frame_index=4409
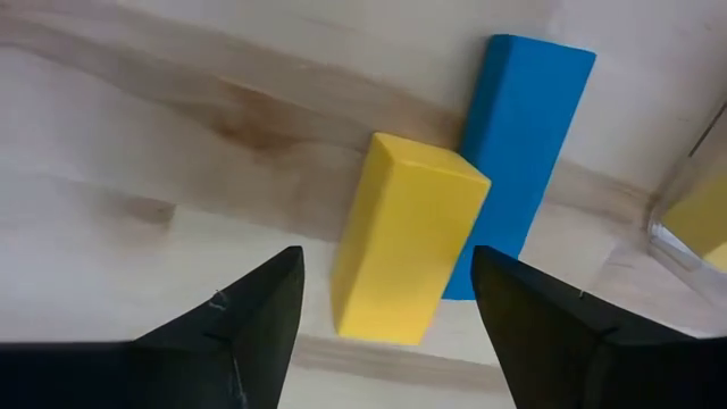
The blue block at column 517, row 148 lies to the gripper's right.
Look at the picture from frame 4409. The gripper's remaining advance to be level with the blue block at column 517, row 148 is 20 millimeters.
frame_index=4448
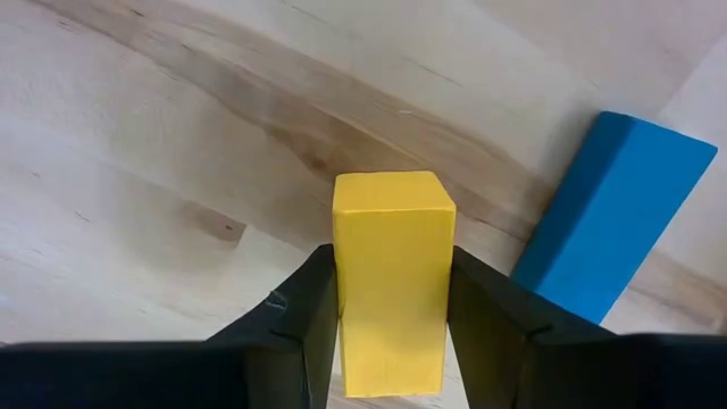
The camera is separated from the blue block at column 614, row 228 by 106 millimeters.
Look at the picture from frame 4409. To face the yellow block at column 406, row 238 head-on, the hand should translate 2 millimeters to the right and 7 millimeters up.
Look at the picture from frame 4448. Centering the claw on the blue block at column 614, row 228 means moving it 63 millimeters to the right and 11 millimeters up.
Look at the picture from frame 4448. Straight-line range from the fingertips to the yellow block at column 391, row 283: 15 millimeters.
